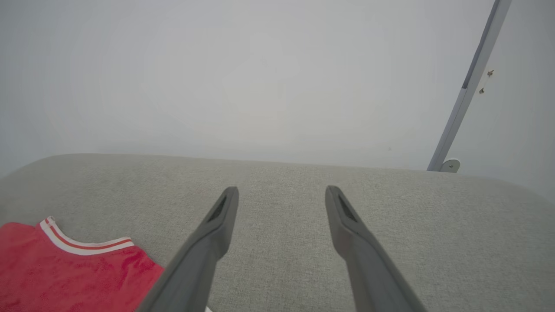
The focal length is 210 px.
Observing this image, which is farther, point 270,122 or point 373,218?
point 270,122

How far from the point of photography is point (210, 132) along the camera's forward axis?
56.3 cm

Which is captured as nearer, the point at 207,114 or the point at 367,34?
the point at 367,34

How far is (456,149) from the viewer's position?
1.832 feet

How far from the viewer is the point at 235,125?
543 millimetres

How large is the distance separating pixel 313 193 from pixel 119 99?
546 millimetres

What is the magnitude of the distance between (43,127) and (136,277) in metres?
0.744

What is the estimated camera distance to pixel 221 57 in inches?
17.92

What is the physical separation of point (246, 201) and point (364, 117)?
1.089 ft

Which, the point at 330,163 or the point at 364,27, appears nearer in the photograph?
the point at 364,27

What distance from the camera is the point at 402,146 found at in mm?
512

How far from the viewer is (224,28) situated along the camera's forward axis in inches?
16.64

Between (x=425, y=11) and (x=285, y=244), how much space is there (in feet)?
1.475

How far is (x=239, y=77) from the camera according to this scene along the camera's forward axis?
47.4 cm

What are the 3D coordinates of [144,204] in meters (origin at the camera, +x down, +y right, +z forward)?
(0.074, -0.200, 0.322)

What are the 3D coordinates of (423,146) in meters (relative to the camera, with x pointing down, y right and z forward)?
(-0.023, 0.343, 0.502)

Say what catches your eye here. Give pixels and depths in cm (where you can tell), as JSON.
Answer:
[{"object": "slanted grey strut", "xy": [468, 82]}, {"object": "pale wall", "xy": [259, 65], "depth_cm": 45.4}]

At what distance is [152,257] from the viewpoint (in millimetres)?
248
